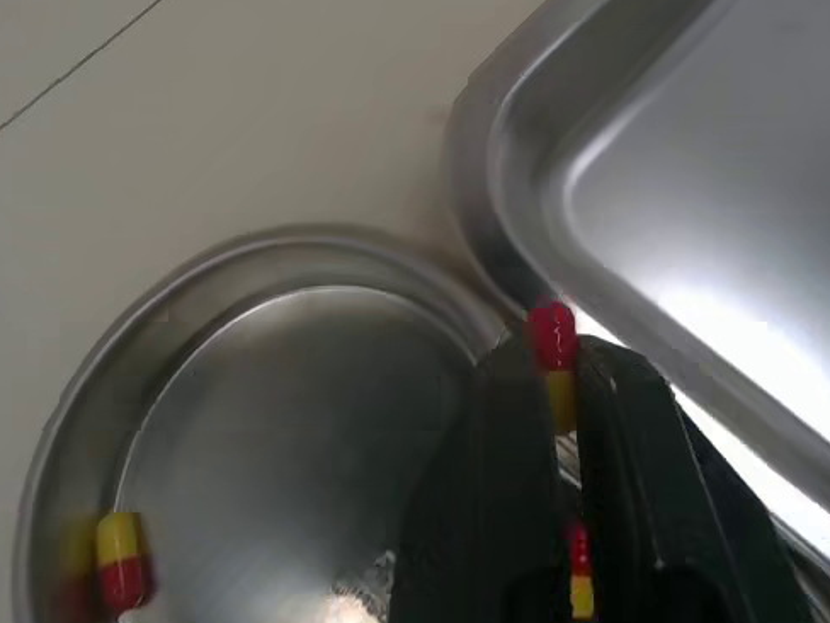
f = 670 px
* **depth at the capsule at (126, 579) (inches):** 5.6
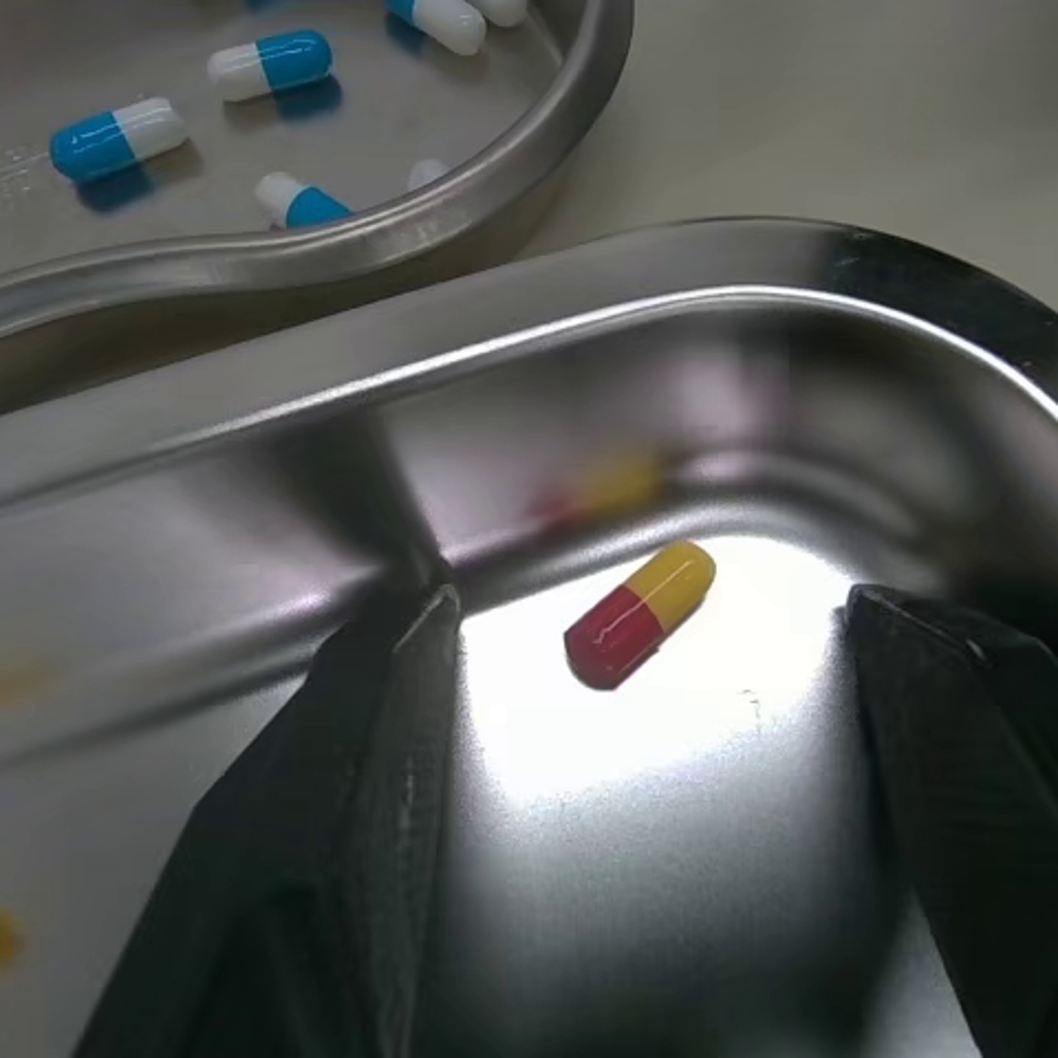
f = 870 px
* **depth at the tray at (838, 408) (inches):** 4.0
